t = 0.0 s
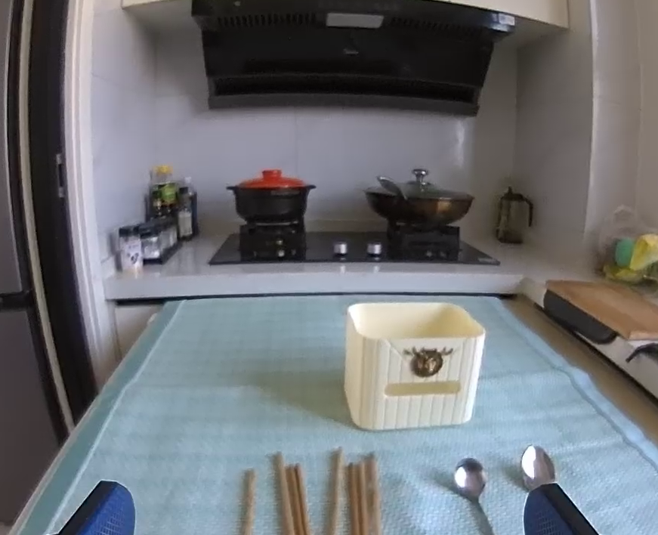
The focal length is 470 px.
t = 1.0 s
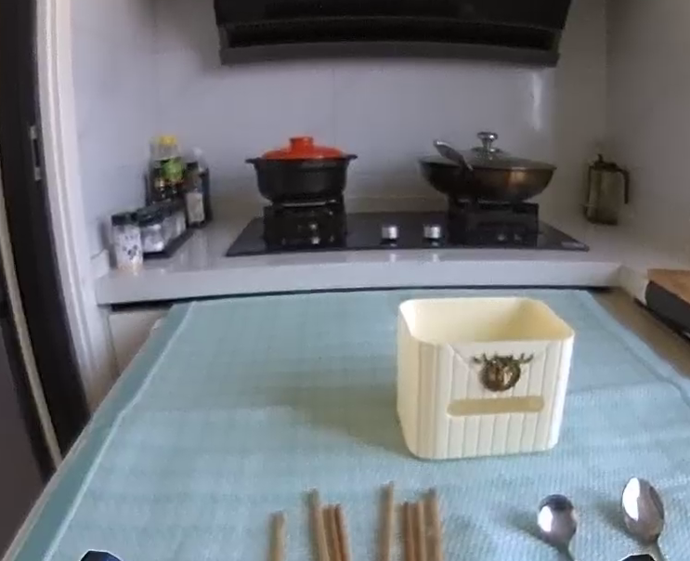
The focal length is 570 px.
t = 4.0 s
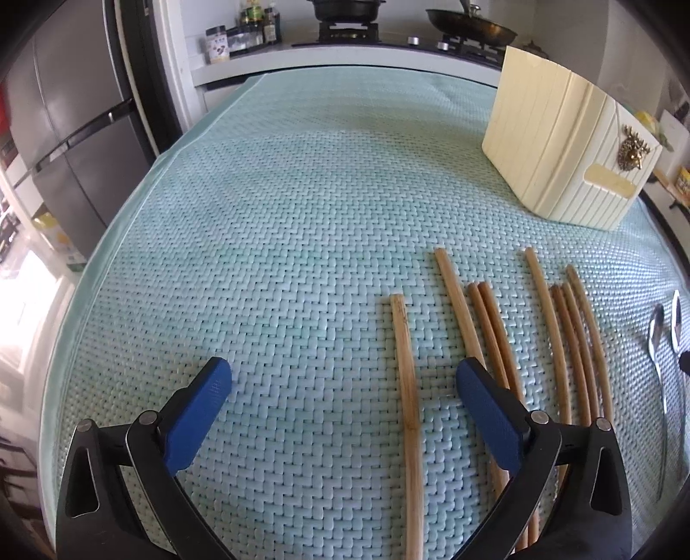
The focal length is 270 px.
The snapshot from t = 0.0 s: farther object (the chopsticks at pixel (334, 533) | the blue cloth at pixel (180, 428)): the blue cloth
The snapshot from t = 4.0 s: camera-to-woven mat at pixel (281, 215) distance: 16.6 centimeters
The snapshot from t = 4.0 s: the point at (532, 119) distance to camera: 13.8 centimeters
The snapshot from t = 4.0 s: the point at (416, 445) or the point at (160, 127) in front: the point at (416, 445)
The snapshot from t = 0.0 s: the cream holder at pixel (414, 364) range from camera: 53.0 centimeters
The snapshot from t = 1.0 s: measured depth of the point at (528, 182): 121.4 centimeters
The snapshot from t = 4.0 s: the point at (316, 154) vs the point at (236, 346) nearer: the point at (236, 346)
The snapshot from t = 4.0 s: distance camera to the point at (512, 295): 13.2 centimeters
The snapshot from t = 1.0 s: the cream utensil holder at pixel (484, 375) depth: 51.0 centimeters
